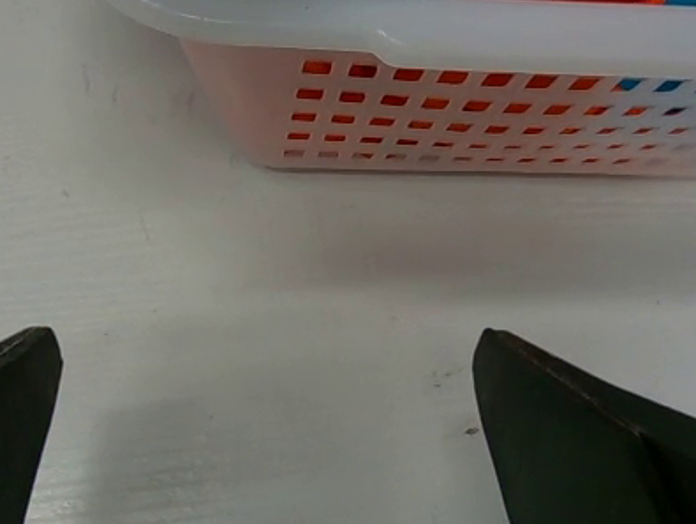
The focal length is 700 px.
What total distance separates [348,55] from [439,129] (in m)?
0.050

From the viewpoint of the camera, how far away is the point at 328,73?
0.525 ft

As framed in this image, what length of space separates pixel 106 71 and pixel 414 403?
0.157 metres

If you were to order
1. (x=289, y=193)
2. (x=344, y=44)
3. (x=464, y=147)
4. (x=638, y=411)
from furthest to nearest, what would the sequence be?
(x=289, y=193) > (x=464, y=147) > (x=344, y=44) > (x=638, y=411)

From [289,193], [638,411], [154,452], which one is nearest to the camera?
[638,411]

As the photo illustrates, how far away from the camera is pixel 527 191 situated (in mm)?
247

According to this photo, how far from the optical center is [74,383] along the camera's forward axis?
19.1 cm

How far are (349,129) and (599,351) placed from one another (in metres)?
0.104

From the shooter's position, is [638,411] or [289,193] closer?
[638,411]

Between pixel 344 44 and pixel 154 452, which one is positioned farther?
pixel 154 452

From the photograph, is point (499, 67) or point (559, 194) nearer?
point (499, 67)

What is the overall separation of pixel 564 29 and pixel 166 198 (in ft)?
0.444

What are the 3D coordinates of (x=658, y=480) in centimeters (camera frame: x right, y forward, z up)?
(3.5, 8.4, -2.5)

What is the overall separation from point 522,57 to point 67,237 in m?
0.147

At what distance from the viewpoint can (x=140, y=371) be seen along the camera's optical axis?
19.6 centimetres

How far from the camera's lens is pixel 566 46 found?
0.435 ft

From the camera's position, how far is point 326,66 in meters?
0.157

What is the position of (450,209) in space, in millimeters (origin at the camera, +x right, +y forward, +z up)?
(34, 238, 18)

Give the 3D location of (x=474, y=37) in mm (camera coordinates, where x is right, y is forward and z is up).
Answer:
(23, 129, 41)

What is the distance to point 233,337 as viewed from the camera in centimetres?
20.5

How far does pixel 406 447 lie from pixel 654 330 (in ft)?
0.296

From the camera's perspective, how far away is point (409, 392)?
0.678ft

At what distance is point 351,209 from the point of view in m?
0.232
